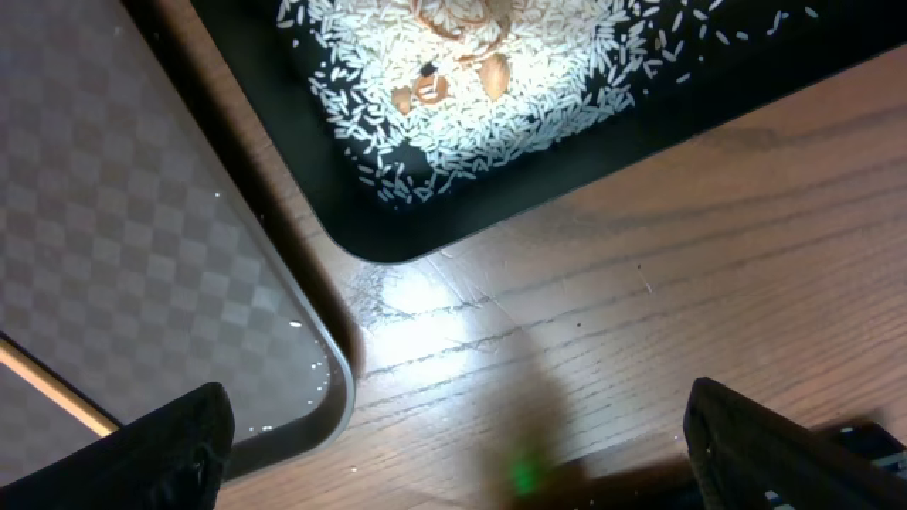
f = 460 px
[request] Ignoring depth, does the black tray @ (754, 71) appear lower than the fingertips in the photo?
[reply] No.
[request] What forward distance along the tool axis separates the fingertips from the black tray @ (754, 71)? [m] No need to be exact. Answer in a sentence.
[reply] Projected onto the approach axis, the distance from the fingertips to the black tray @ (754, 71) comes to 0.12m.
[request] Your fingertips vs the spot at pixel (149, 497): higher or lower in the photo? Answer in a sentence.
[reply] In the photo, the fingertips appear higher than the spot at pixel (149, 497).
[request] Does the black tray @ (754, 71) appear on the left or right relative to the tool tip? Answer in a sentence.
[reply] In this image, the black tray @ (754, 71) sits on the gripper's right.
